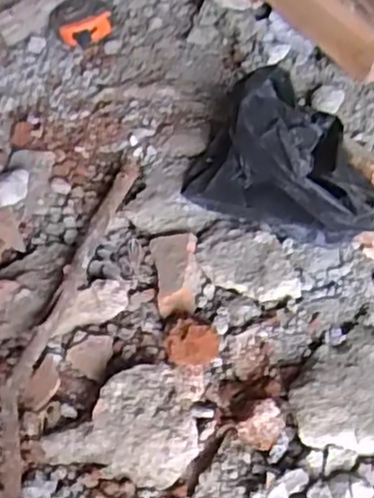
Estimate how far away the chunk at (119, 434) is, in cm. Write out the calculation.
Opposite edges: (39, 442), (199, 442)
Actual size ≈ 12.4 cm
Apparent size = 199 - 39 = 160 px
Focal length ≈ 660 px
Distance = focal length * actual size / apparent size = 660 * 12.4 / 160 = 51.1 cm
